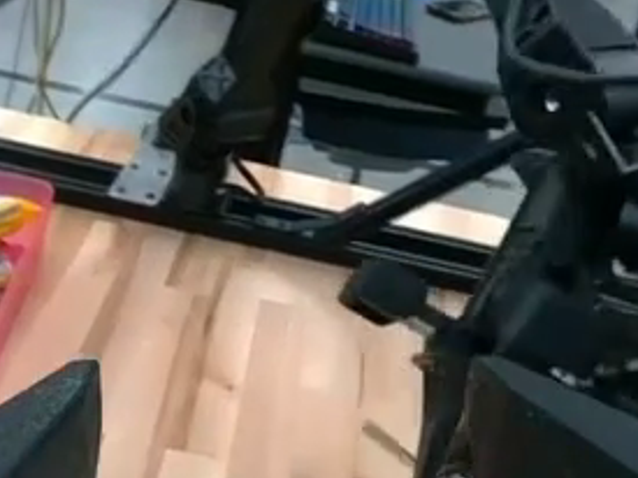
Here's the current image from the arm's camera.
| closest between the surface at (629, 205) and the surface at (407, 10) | the surface at (629, 205) |
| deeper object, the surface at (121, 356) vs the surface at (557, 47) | the surface at (121, 356) |
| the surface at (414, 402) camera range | 618 millimetres |
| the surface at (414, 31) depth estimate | 1291 millimetres |
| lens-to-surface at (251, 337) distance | 637 millimetres |
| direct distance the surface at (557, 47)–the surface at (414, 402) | 312 millimetres |
